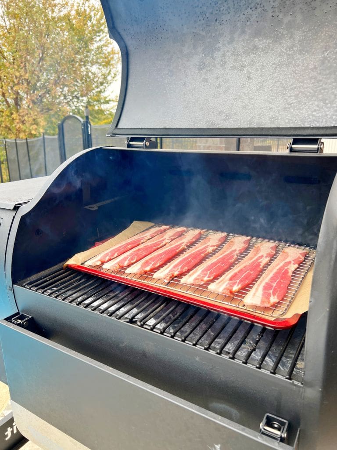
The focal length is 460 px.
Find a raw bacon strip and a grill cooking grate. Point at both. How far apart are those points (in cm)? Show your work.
Raw bacon strip: pixel (125, 245), depth ≈ 97.6 cm
Grill cooking grate: pixel (180, 320), depth ≈ 74.4 cm
Gap in the image plane ≈ 15.6 cm
Depth gap = 97.6 - 74.4 = 23.2 cm
Distance = √(gap in the image plane² + depth gap²) = √(15.6² + 23.2²) = 28.0 cm
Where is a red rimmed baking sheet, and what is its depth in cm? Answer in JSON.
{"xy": [220, 300], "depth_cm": 75.4}
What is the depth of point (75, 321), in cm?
78.9
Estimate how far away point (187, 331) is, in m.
0.708
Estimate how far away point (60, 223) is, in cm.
95.0
